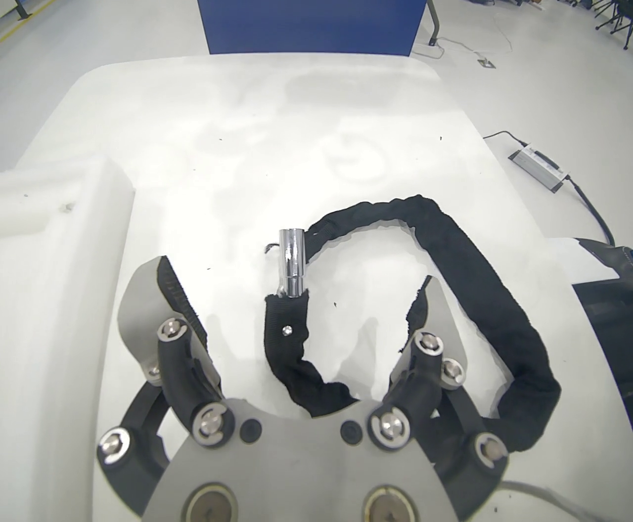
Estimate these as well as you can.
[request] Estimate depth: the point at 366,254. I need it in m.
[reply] 0.21
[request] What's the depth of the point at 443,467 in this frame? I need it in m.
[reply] 0.06
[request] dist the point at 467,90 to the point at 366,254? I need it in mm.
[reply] 2051
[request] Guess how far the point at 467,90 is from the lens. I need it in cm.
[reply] 151
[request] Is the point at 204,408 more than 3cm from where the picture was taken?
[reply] yes
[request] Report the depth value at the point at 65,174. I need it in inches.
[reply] 8
